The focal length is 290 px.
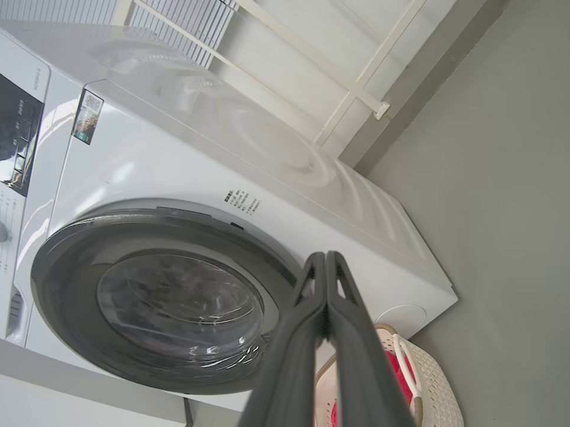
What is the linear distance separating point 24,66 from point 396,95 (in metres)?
1.24

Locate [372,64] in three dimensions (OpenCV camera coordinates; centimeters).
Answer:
(36.8, -62.3, 123.1)

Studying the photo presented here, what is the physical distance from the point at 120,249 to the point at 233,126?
290mm

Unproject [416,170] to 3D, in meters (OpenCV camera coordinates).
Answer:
(0.465, -0.152, 0.999)

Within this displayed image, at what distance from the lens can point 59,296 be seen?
47.6 centimetres

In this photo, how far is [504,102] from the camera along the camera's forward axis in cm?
76.0

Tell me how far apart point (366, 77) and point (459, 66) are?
361 mm

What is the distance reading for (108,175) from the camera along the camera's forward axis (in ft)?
1.40

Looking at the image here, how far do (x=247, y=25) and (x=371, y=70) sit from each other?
544 millimetres

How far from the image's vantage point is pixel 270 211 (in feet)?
1.48

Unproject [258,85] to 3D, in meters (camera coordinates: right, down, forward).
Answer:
(-0.112, -0.563, 1.352)

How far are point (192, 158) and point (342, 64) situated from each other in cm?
113.8

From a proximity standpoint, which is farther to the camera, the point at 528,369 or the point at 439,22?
the point at 439,22

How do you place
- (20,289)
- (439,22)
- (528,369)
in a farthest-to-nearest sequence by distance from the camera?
1. (439,22)
2. (20,289)
3. (528,369)

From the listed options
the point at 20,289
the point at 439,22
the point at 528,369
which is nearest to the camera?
the point at 528,369

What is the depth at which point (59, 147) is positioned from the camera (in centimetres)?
41.2

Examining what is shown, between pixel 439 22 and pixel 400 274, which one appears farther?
pixel 439 22

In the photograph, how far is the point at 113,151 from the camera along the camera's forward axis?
41.5 cm

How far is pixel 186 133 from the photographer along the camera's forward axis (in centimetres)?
44.3

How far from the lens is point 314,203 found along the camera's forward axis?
509 mm

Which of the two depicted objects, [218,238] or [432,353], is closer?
[218,238]

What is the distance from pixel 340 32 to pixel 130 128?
3.837ft

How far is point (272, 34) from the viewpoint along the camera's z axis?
4.206 ft
